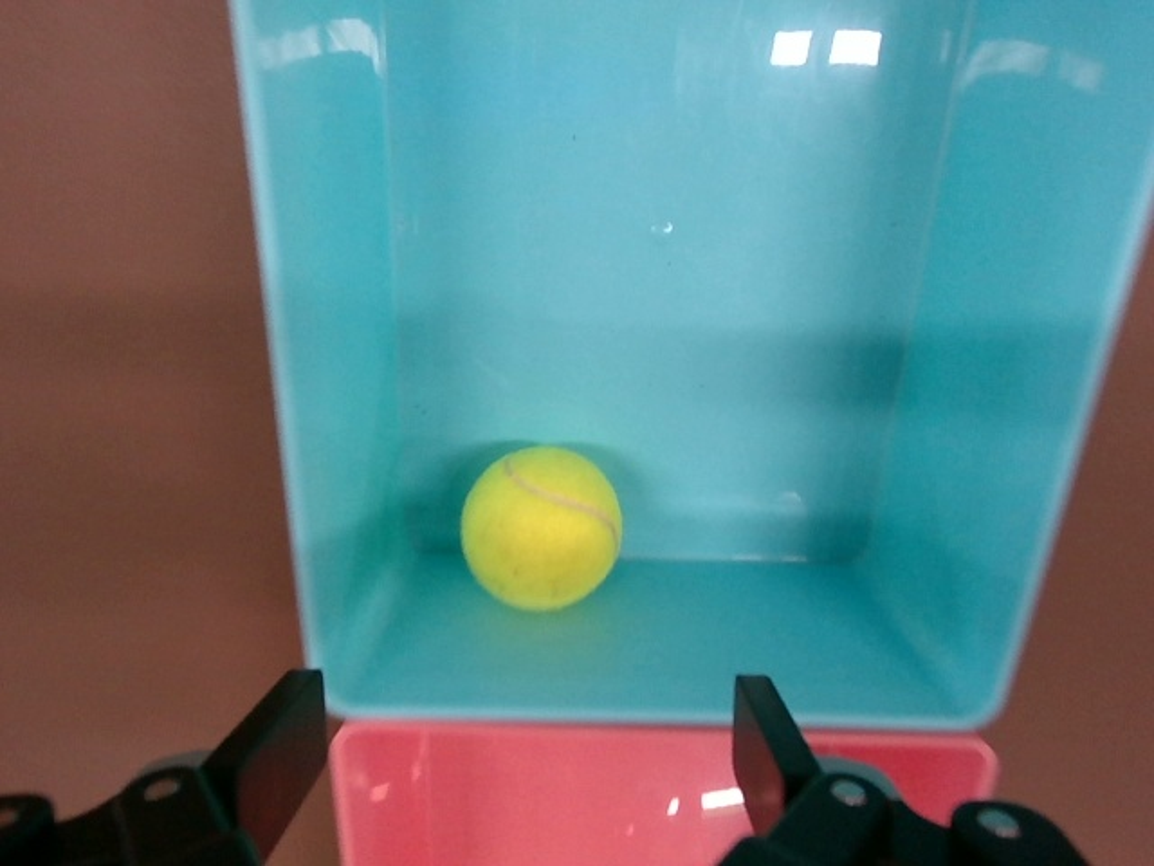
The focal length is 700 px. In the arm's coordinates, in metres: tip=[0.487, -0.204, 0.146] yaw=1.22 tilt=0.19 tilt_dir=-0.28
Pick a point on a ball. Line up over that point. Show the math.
Ball: at (541, 527)
Where the gripper would land: (545, 506)
Offset right in the picture ≈ -0.002 m
Offset up in the picture ≈ -0.008 m
Picture right, in the arm's axes = (cos(yaw), sin(yaw)) = (cos(1.22), sin(1.22)) = (0.344, 0.939)
Picture up, in the arm's axes = (-sin(yaw), cos(yaw)) = (-0.939, 0.344)
Move = offset right × picture right + offset up × picture up = -0.002 × (0.344, 0.939) + (-0.008) × (-0.939, 0.344) = (0.007, -0.005) m
Target = tip + move = (0.487, -0.204) + (0.007, -0.005) = (0.494, -0.209) m
Length of the move = √(0.007² + (-0.005)²) = 0.009 m
Lined up already (within 0.02 m)? 0.009 < 0.02, so yes
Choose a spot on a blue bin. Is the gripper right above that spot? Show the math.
Blue bin: at (323, 361)
Where the gripper would land: (545, 506)
Offset right in the picture ≈ -0.069 m
Offset up in the picture ≈ 0.062 m
Picture right, in the arm's axes = (cos(yaw), sin(yaw)) = (cos(1.22), sin(1.22)) = (0.344, 0.939)
Picture up, in the arm's axes = (-sin(yaw), cos(yaw)) = (-0.939, 0.344)
Move = offset right × picture right + offset up × picture up = -0.069 × (0.344, 0.939) + 0.062 × (-0.939, 0.344) = (-0.082, -0.043) m
Target = tip + move = (0.487, -0.204) + (-0.082, -0.043) = (0.405, -0.247) m
Length of the move = √((-0.082)² + (-0.043)²) = 0.093 m
Lined up (within 0.02 m)? 0.093 ≥ 0.02, so no
